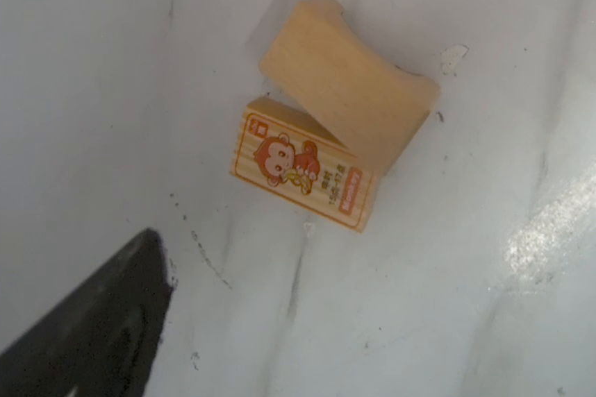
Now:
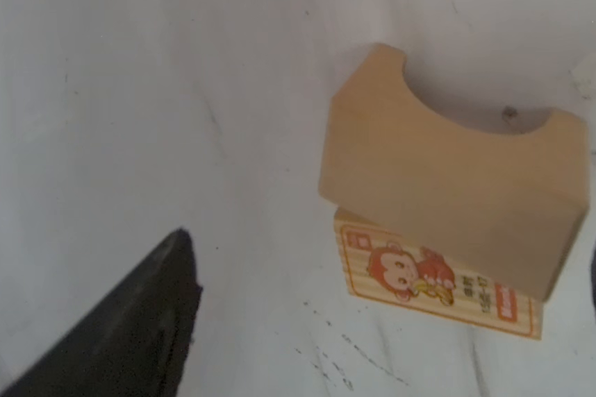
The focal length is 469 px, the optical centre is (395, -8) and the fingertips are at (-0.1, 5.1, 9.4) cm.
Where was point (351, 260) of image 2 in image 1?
[244, 144]
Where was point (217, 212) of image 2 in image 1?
[131, 86]
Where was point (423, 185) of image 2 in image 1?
[334, 76]
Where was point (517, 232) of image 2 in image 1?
[382, 122]
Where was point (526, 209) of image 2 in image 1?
[393, 105]
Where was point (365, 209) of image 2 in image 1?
[285, 94]
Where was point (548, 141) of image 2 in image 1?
[417, 82]
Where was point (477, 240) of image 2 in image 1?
[357, 123]
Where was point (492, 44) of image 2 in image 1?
[401, 20]
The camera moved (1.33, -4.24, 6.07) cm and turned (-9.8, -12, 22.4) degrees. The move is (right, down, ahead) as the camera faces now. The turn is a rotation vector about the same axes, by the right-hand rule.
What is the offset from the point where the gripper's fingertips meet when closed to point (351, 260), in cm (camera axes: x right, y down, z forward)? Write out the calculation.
Same point in image 1: (244, 144)
Lens distortion: small
Corrected for the turn = (244, 144) rotated by (9.8, 12, -22.4) degrees = (397, 81)
Parallax in y = 81 − 260 = -179 px
Pixels from centre = 81 − (-8) = 89 px
Depth = (focal length × move down − pixels from centre × move ahead) ÷ parallax = (469 × (-4.24) − 89 × 6.07) ÷ (-179) = (-1988.56 − 540.23) ÷ (-179) = -2528.79 ÷ (-179) = 14.1 cm
Right of the camera ≈ -1.3 cm
Down from the camera ≈ 7.6 cm
Offset = (right, down, depth) − fingertips = (-1.3, 7.6, 14.1) − (-0.1, 5.1, 9.4) = (-1.2, 2.5, 4.7) cm
Between the fingers? no
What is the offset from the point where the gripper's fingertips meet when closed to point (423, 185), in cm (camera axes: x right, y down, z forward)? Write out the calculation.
Same point in image 1: (334, 76)
Lens distortion: small
Corrected for the turn = (334, 76) rotated by (9.8, 12, -22.4) degrees = (451, -6)
Parallax in y = -6 − 185 = -191 px
Pixels from centre = -6 − (-8) = 2 px
Depth = (focal length × move down − pixels from centre × move ahead) ÷ parallax = (469 × (-4.24) − 2 × 6.07) ÷ (-191) = (-1988.56 − 12.14) ÷ (-191) = -2000.7 ÷ (-191) = 10.5 cm
Right of the camera ≈ 0.6 cm
Down from the camera ≈ 4.1 cm
Offset = (right, down, depth) − fingertips = (0.6, 4.1, 10.5) − (-0.1, 5.1, 9.4) = (0.7, -1.0, 1.1) cm
Between the fingers? maybe
